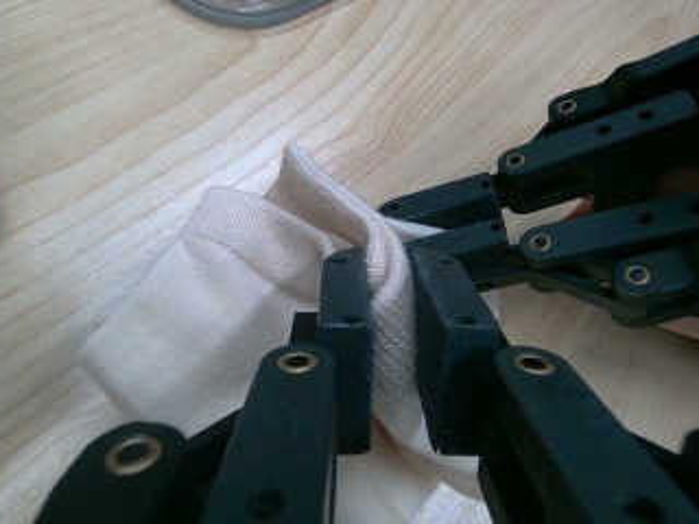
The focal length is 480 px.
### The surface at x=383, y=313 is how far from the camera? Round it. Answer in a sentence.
As far as I can tell, the surface at x=383, y=313 is 3 in from the camera.

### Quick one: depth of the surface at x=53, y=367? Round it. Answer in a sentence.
From where the picture was taken, the surface at x=53, y=367 is about 5 in away.

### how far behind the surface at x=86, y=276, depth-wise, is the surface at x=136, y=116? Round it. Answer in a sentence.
The depth gap between the surface at x=86, y=276 and the farther surface at x=136, y=116 is 1 in.

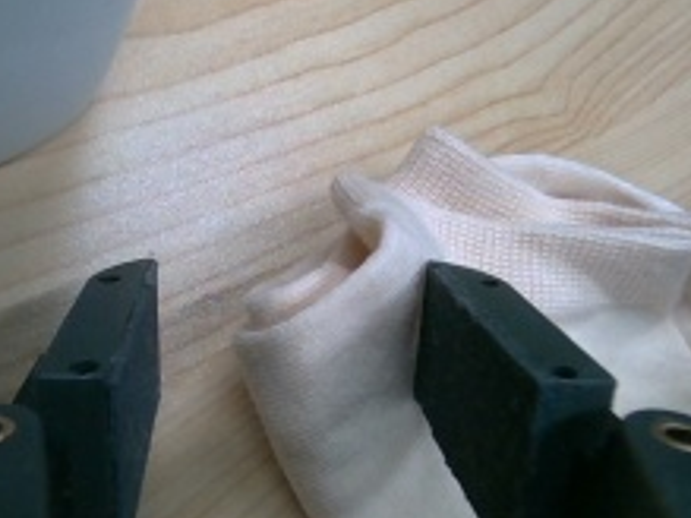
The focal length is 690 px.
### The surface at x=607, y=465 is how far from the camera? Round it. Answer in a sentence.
As far as I can tell, the surface at x=607, y=465 is 3 in from the camera.

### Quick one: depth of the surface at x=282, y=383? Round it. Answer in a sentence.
From where the picture was taken, the surface at x=282, y=383 is about 4 in away.

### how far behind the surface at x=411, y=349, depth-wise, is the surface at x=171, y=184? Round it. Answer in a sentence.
The depth gap between the surface at x=411, y=349 and the farther surface at x=171, y=184 is 1 in.

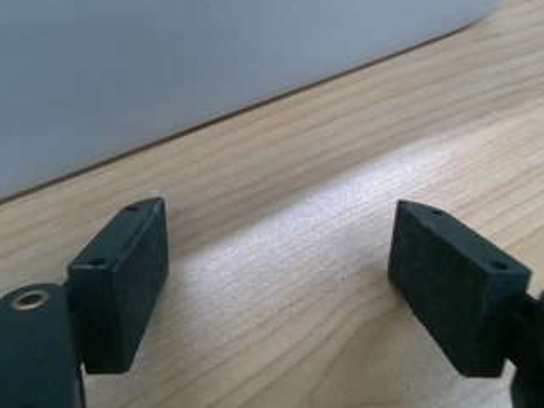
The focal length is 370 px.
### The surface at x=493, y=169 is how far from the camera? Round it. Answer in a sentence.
As far as I can tell, the surface at x=493, y=169 is 5 in from the camera.

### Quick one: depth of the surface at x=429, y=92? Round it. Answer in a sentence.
From where the picture was taken, the surface at x=429, y=92 is about 6 in away.

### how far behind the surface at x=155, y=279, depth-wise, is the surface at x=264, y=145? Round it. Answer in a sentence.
The depth gap between the surface at x=155, y=279 and the farther surface at x=264, y=145 is 2 in.

